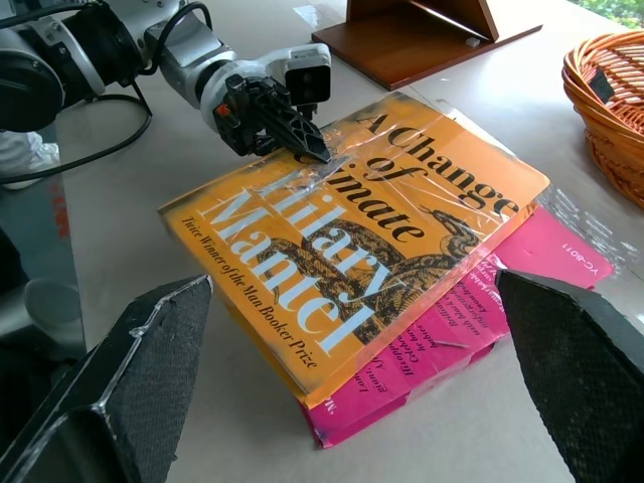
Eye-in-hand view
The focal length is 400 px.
Q: What's the depth to pixel (604, 335) in cm?
A: 6.4 cm
Q: What's the depth to pixel (492, 305) in cm?
A: 22.3 cm
Q: What's the depth to pixel (252, 81) in cm?
A: 28.9 cm
Q: What's the depth to pixel (347, 396) in cm?
A: 19.6 cm
Q: What's the depth to pixel (23, 126) in cm?
A: 29.8 cm
Q: What's the depth to pixel (475, 372) in cm?
A: 23.7 cm
